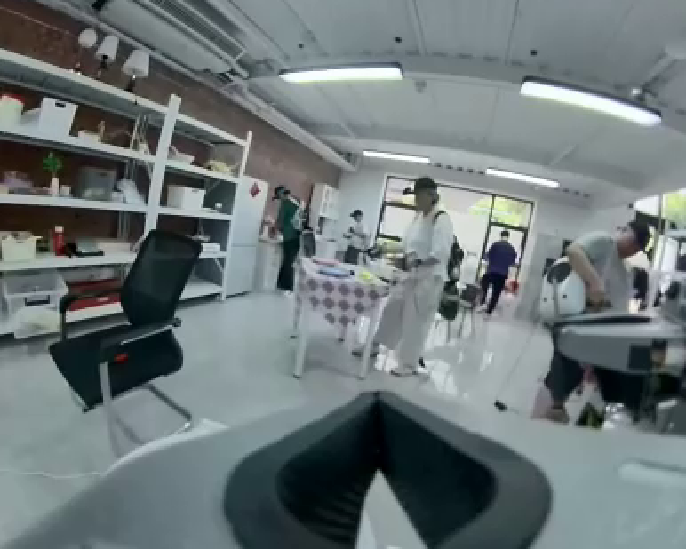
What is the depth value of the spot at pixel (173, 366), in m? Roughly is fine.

1.15 m

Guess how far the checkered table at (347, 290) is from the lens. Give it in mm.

1958 mm

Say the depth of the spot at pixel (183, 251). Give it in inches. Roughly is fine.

48 in

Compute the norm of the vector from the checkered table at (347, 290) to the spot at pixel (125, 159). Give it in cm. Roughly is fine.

254 cm

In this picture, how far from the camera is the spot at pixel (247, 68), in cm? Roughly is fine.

281 cm

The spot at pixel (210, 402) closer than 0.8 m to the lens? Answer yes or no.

No

